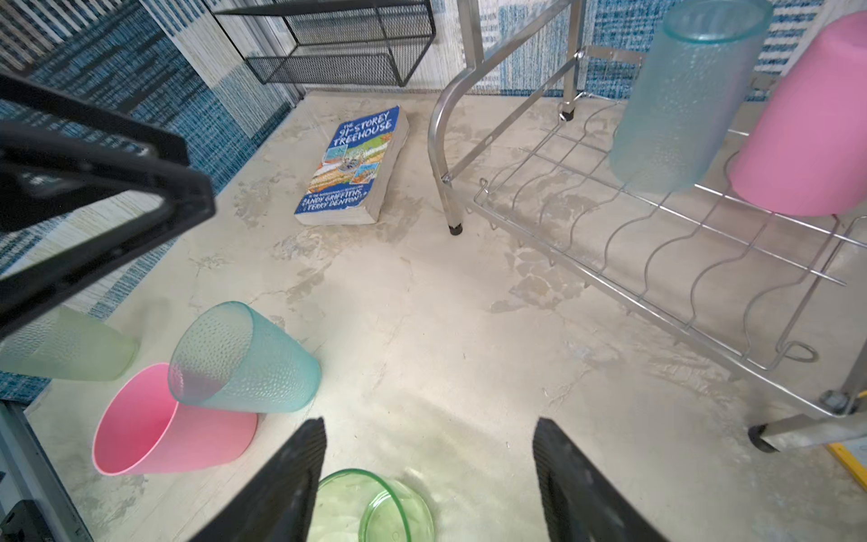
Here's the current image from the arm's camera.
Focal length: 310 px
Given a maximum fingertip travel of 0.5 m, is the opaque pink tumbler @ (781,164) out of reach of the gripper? no
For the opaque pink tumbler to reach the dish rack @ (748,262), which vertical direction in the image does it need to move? down
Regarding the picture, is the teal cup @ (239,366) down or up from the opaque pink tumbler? down
